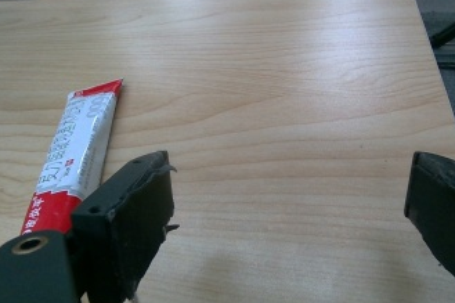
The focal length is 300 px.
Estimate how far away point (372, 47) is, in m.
0.19
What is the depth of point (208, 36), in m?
0.22
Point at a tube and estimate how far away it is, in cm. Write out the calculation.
Location: (76, 154)
Edge pixels: (50, 149), (103, 168)
Apparent size = √((103 − 50)² + (168 − 149)²) = 56 px
Real size ≈ 2.5 cm
Distance = focal length × real size ÷ apparent size = 300 × 2.5 ÷ 56 = 13.4 cm
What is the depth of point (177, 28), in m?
0.23
